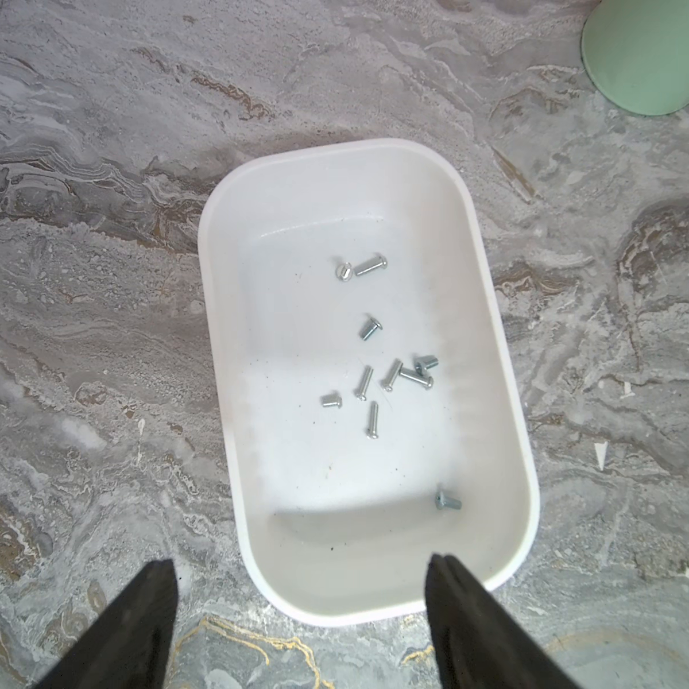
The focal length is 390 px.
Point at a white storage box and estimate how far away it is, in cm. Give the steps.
Pixel: (355, 607)
Endpoints: (219, 405), (509, 356)
Apparent size = sqrt((509 - 219)**2 + (405 - 356)**2) = 294 px
Actual size ~ 15.9 cm
Depth = focal length * actual size / apparent size = 390 * 15.9 / 294 = 21.1 cm
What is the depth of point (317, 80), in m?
0.301
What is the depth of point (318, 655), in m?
0.250
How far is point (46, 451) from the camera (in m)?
0.261
